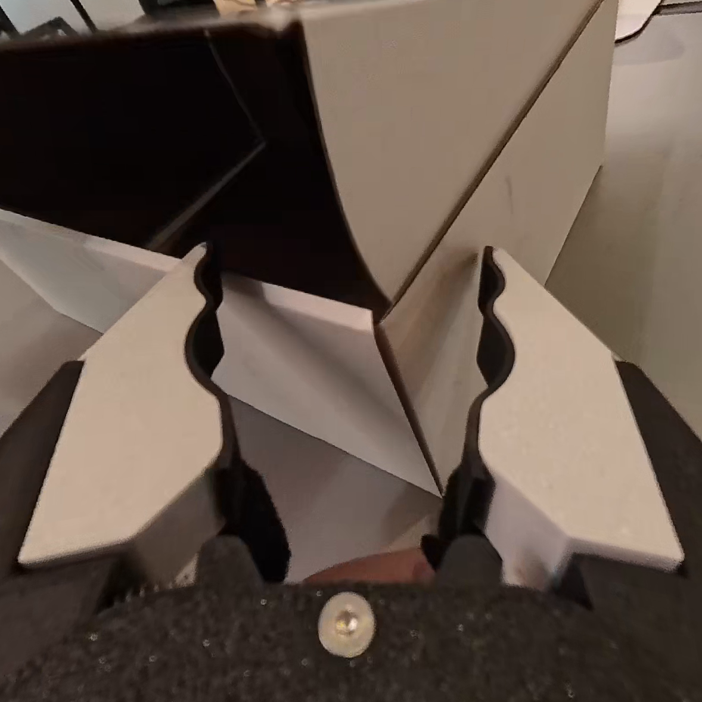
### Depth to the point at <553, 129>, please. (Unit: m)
0.185 metres

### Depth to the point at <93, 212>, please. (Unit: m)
0.188 metres

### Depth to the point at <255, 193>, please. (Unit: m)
0.115 metres

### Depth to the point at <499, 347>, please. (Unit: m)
0.100 metres

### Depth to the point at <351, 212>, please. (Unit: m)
0.099 metres

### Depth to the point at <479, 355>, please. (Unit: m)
0.110 metres

